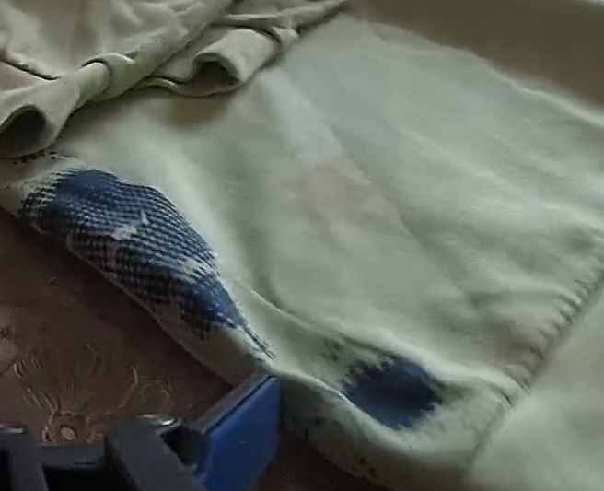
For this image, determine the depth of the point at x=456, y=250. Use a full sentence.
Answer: In this image, the depth of the point at x=456, y=250 is roughly 21.6 centimeters.
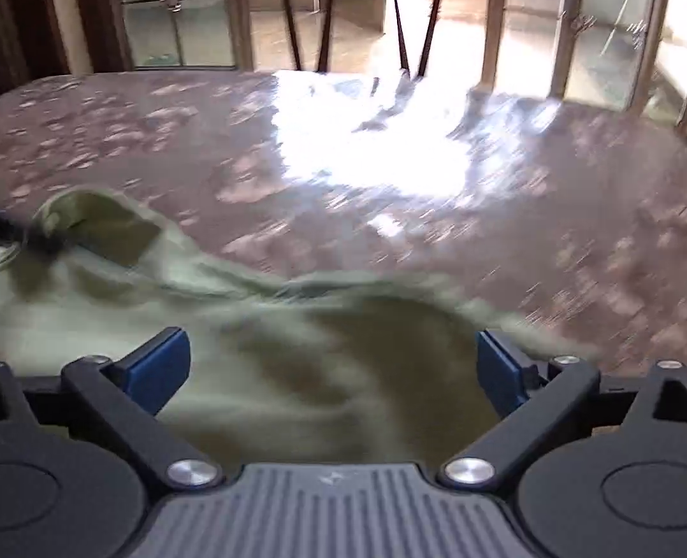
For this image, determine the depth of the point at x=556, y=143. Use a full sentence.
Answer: In this image, the depth of the point at x=556, y=143 is roughly 45.1 centimeters.
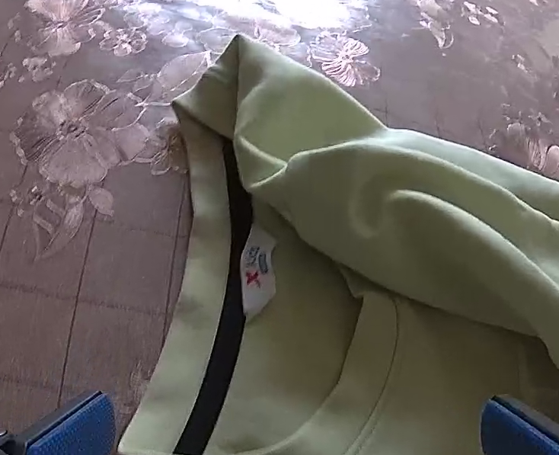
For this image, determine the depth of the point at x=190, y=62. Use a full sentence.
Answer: In this image, the depth of the point at x=190, y=62 is roughly 27.1 centimeters.
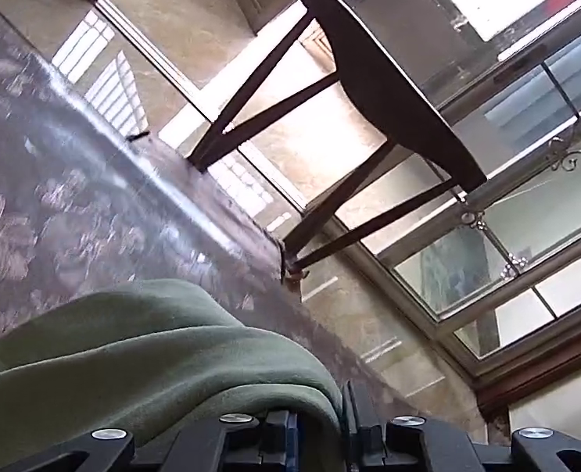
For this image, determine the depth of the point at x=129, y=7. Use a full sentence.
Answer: In this image, the depth of the point at x=129, y=7 is roughly 217.2 centimeters.
